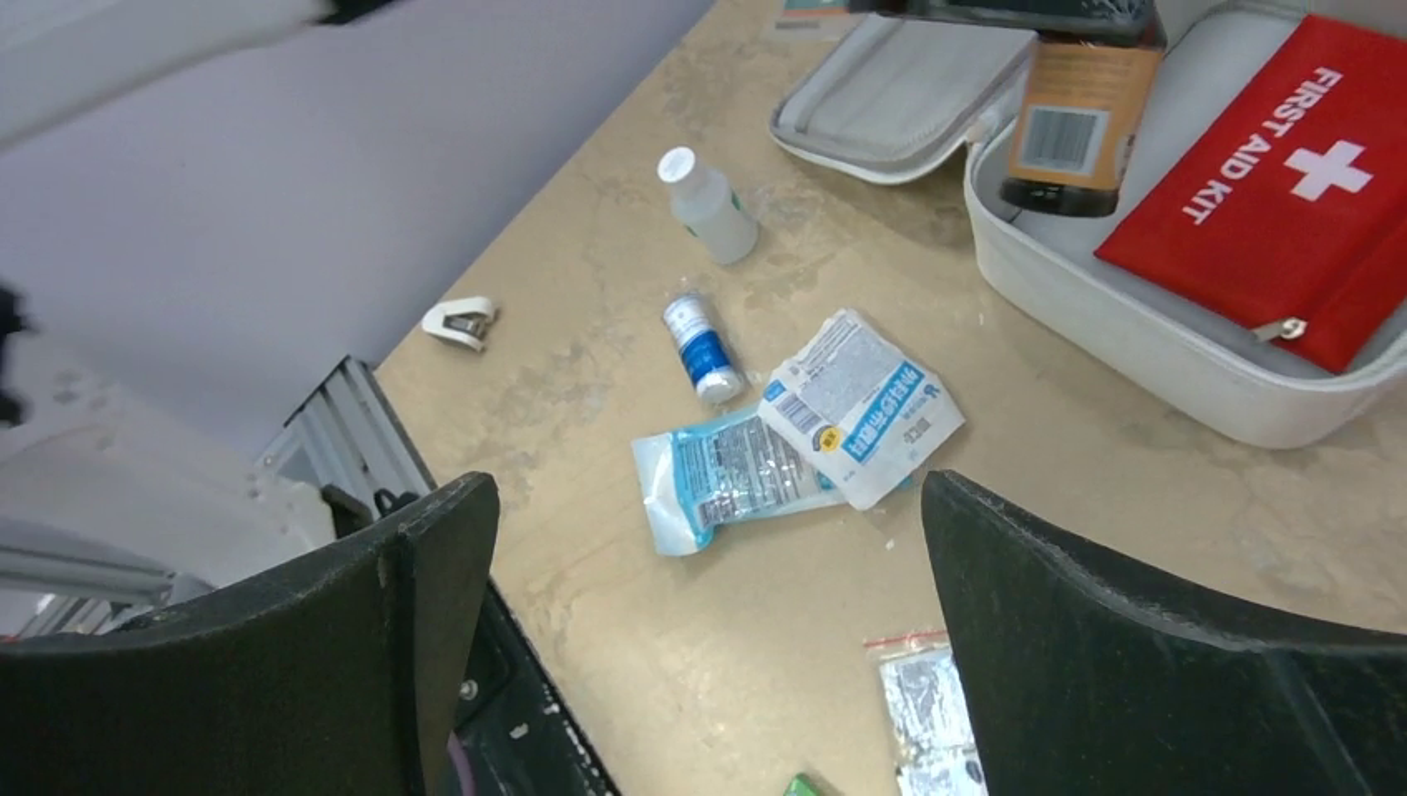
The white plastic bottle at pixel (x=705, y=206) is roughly 4.3 cm across.
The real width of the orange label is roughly 4.1 cm.
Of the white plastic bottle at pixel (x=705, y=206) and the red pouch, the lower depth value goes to the red pouch.
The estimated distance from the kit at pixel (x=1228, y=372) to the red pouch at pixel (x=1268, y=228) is 11.7 cm.
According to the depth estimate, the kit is 32.5 cm from the camera.
